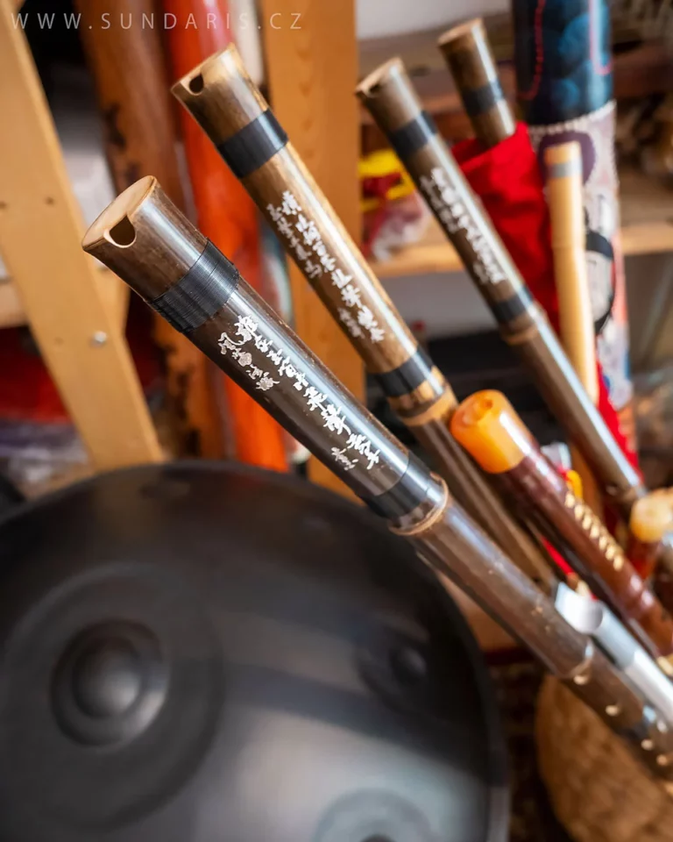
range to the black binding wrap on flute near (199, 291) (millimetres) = 327
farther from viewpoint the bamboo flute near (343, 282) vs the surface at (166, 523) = surface at (166, 523)
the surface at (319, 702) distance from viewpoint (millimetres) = 495
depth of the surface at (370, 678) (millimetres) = 516
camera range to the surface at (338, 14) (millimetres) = 514
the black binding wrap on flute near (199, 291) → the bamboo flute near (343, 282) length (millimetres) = 117
